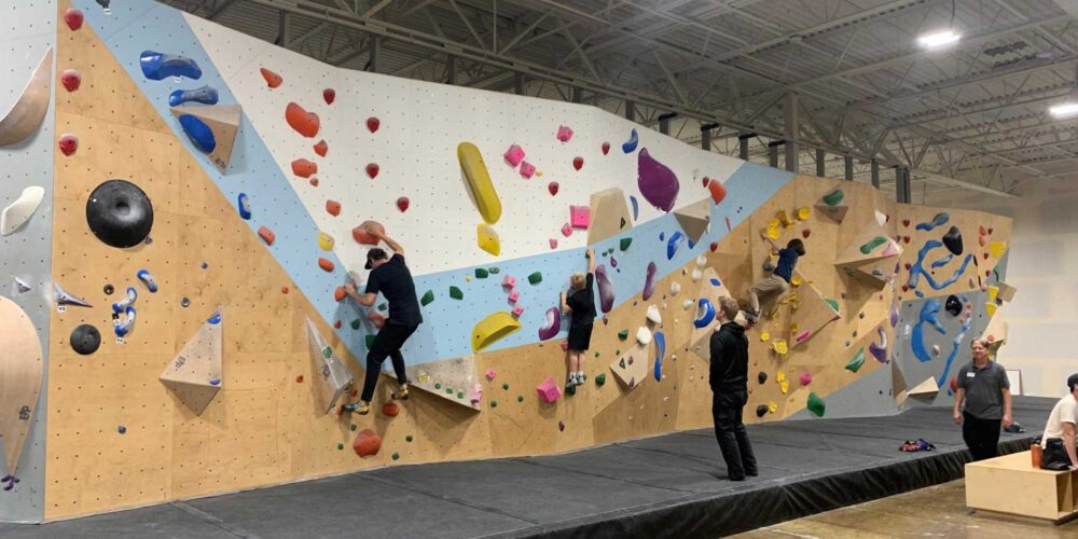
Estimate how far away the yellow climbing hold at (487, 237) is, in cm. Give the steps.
Endpoints: (488, 224), (488, 254)
Physical span ≈ 24.9 cm
Span in the image = 254 - 224 = 30 px
Focal length ≈ 790 px
Distance from the camera = focal length * physical span / span in the image = 790 * 24.9 / 30 = 655.7 cm
